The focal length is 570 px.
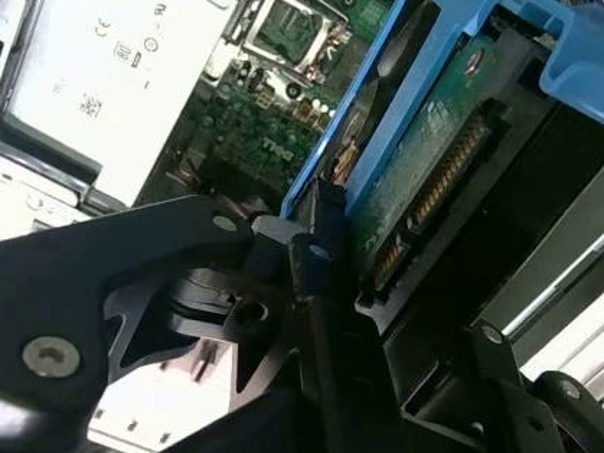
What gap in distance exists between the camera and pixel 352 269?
0.423 feet

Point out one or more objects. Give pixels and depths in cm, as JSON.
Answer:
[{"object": "disk", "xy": [433, 173], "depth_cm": 11.5}]

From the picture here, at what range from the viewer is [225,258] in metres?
0.109

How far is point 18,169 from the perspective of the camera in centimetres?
30.8

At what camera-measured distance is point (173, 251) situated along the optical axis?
0.322 feet

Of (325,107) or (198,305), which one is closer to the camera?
(198,305)

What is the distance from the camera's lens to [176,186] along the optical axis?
0.413 m

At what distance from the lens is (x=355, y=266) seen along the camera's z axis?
0.420 feet

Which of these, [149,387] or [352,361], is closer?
[352,361]

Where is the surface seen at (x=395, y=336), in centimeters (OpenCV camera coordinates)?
(2.1, 2.5, 12.5)

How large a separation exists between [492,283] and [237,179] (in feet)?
1.013

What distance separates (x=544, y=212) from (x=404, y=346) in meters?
0.042

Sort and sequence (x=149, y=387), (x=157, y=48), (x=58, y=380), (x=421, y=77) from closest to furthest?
(x=58, y=380) < (x=421, y=77) < (x=157, y=48) < (x=149, y=387)

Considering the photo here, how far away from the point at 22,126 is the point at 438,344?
0.877 ft

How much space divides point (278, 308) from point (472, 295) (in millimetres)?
42

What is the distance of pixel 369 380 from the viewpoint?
0.270 ft

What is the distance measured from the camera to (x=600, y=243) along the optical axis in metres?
0.318

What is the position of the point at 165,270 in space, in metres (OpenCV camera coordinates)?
(-0.023, 0.007, 0.096)
